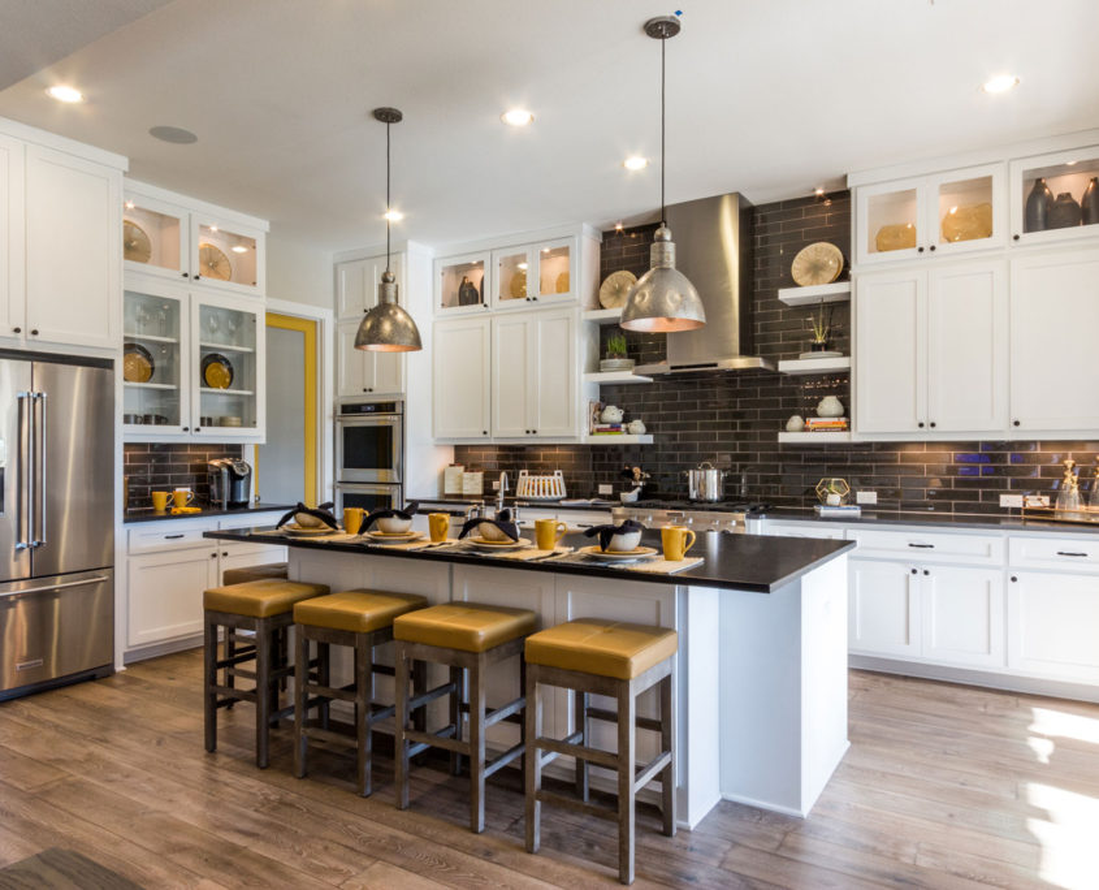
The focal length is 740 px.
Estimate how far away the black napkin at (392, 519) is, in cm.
322.3
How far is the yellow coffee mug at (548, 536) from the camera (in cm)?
280.3
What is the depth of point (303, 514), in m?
3.328
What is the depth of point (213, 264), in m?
5.168
